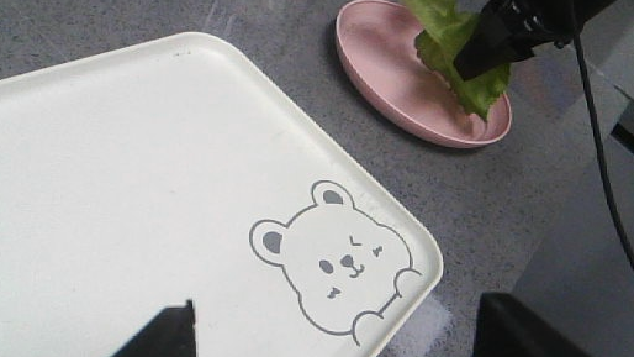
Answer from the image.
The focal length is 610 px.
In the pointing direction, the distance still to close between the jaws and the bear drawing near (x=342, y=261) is 0.26 m.
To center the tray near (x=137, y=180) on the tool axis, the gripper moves 0.11 m left and 0.06 m down.
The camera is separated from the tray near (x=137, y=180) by 0.37 m.
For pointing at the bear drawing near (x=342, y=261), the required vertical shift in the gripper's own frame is down.
